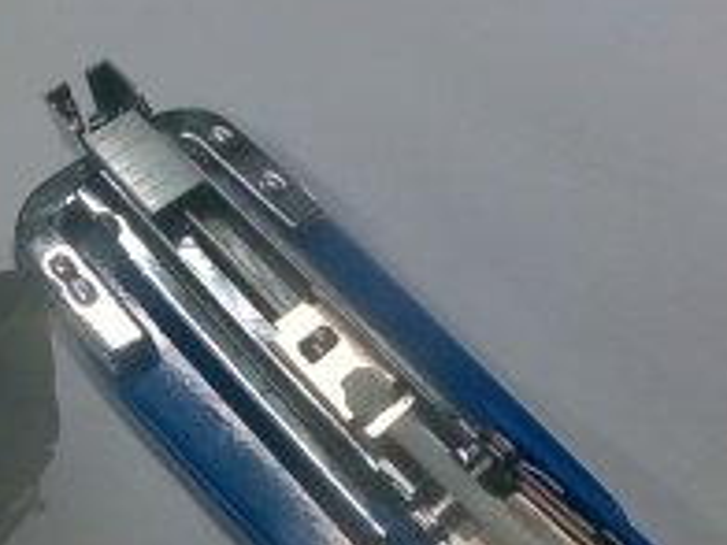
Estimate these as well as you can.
pixel [599, 465] depth value: 15.2 cm
pixel [439, 257] distance to camera: 17.6 cm
more remote of pixel [684, 424] and pixel [161, 5]: pixel [161, 5]
pixel [610, 380] depth value: 16.1 cm
